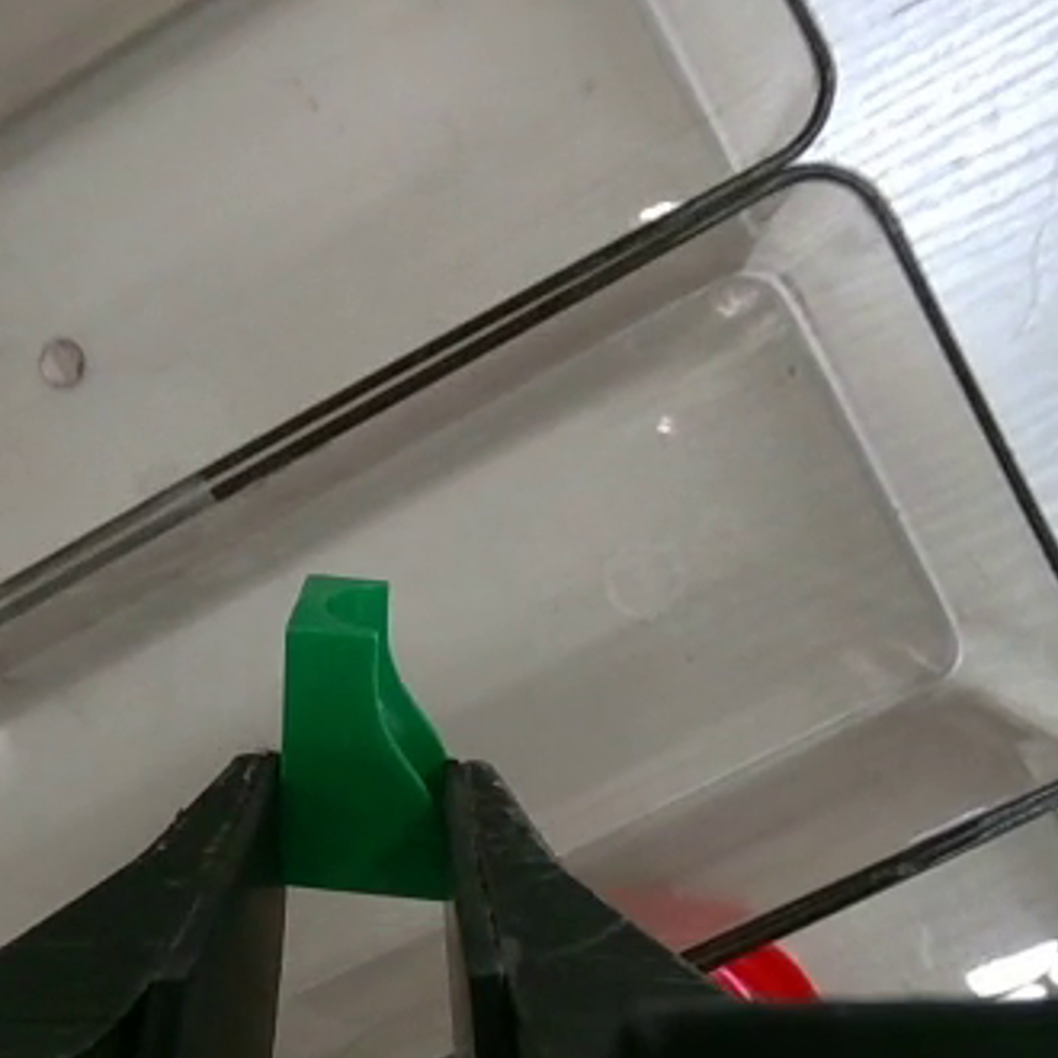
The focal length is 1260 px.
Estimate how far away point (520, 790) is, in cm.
21.2
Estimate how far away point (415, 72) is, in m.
0.201
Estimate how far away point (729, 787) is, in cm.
20.7
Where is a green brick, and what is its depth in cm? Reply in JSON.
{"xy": [354, 745], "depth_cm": 13.3}
